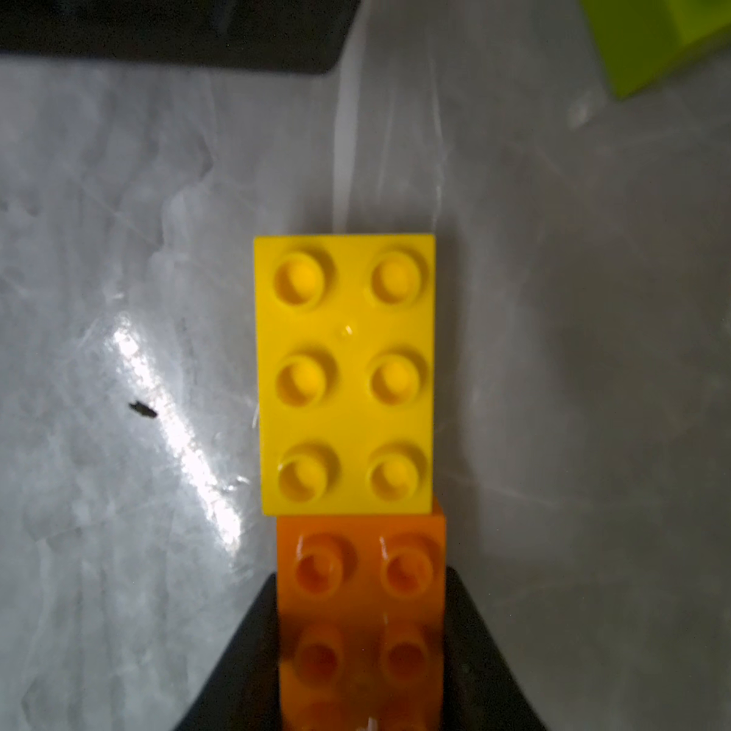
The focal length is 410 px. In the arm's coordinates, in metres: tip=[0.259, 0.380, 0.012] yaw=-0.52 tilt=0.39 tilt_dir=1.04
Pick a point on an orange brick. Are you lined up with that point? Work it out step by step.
Orange brick: at (360, 567)
Where the gripper would land: (349, 598)
Gap right in the image ~ 0.002 m
Gap up in the image ~ 0.017 m
Image right, in the arm's axes = (cos(yaw), sin(yaw)) = (cos(-0.52), sin(-0.52)) = (0.868, -0.497)
Image up, in the arm's axes = (-sin(yaw), cos(yaw)) = (0.497, 0.868)
Move = gap right * image right + gap up * image up = 0.002 * (0.868, -0.497) + 0.017 * (0.497, 0.868) = (0.010, 0.014) m
New position = tip + move = (0.259, 0.380) + (0.010, 0.014) = (0.269, 0.394) m
Distance to move = sqrt(0.010**2 + 0.014**2) = 0.017 m
Lined up (within 0.02 m)? 0.017 < 0.02, so yes
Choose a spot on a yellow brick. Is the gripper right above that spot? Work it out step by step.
Yellow brick: at (344, 290)
Where the gripper would land: (349, 598)
Gap right in the image ~ -0.002 m
Gap up in the image ~ 0.064 m
Image right, in the arm's axes = (cos(yaw), sin(yaw)) = (cos(-0.52), sin(-0.52)) = (0.868, -0.497)
Image up, in the arm's axes = (-sin(yaw), cos(yaw)) = (0.497, 0.868)
Move = gap right * image right + gap up * image up = -0.002 * (0.868, -0.497) + 0.064 * (0.497, 0.868) = (0.030, 0.057) m
New position = tip + move = (0.259, 0.380) + (0.030, 0.057) = (0.289, 0.437) m
Distance to move = sqrt(0.030**2 + 0.057**2) = 0.064 m
Lined up (within 0.02 m)? 0.064 >= 0.02, so no
